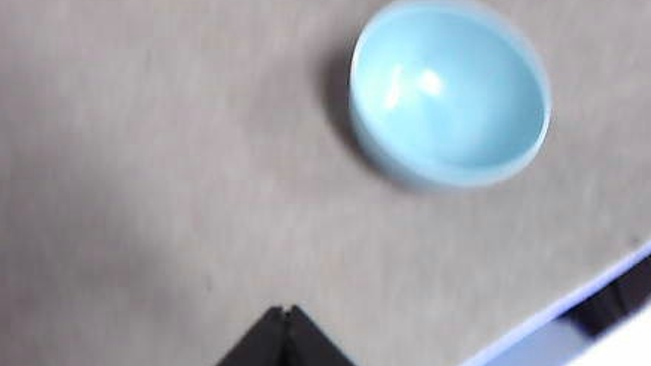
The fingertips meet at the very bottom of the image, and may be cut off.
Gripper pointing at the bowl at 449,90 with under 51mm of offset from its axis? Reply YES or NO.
NO
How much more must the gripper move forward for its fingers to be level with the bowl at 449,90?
Close to 333mm.
